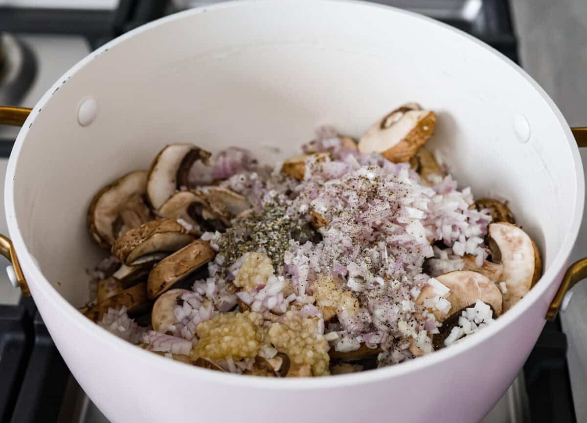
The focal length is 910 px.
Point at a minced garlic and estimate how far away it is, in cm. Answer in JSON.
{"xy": [229, 336], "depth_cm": 36.8}
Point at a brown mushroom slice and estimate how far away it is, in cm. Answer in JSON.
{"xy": [514, 259], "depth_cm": 39.9}
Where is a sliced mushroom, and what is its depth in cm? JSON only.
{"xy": [206, 207], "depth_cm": 44.6}
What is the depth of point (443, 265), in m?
0.410
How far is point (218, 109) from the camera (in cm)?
48.0
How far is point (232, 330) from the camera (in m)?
0.372
